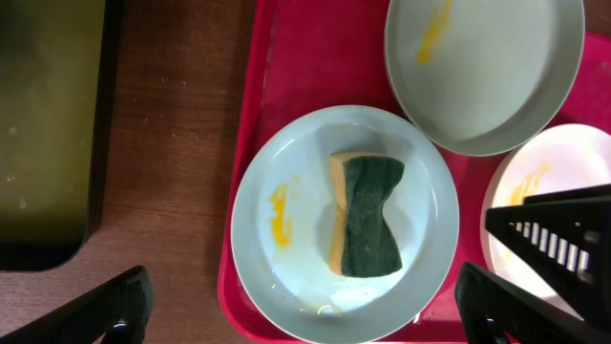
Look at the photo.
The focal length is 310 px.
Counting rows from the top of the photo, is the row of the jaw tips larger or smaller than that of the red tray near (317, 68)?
larger
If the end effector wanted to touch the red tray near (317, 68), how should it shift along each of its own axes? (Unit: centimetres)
0.9 right / 3.8 up / 19.2 forward
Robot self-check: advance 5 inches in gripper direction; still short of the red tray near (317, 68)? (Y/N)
Y
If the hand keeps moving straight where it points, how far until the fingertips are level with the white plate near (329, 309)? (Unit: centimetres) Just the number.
11.0
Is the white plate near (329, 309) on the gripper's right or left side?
right
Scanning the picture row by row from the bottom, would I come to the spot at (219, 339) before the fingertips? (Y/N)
Y
